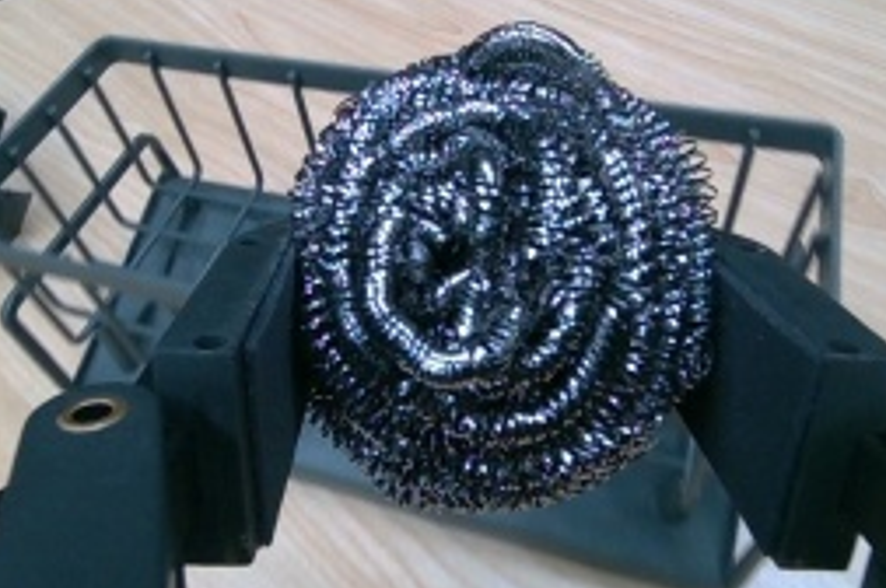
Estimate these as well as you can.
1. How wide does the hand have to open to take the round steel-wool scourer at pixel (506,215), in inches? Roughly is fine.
2 in.
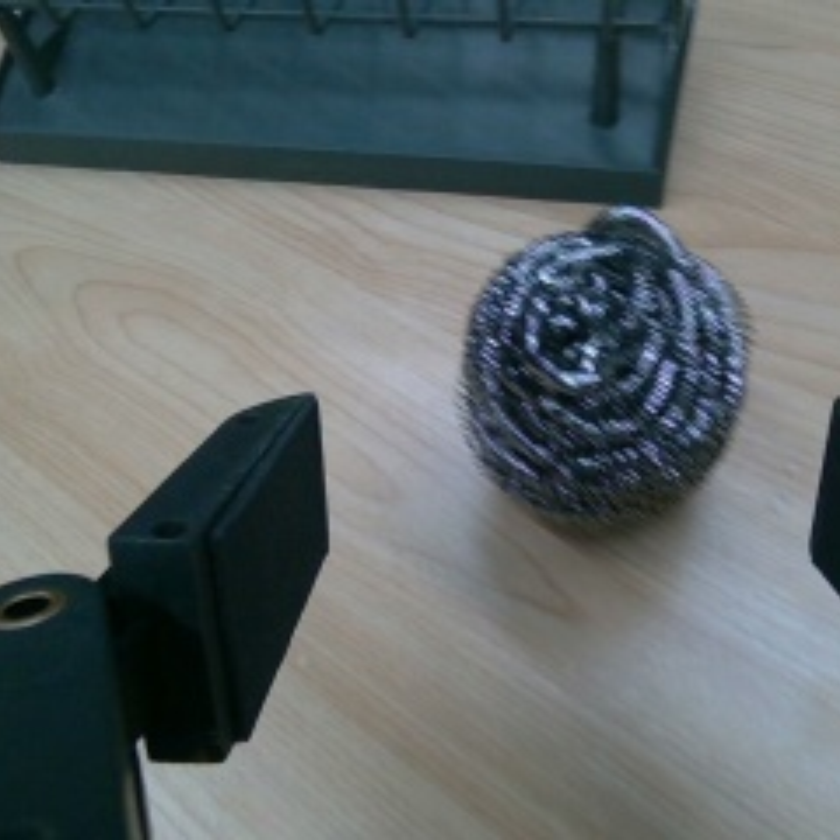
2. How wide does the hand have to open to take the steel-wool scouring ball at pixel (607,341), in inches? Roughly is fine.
2 in.
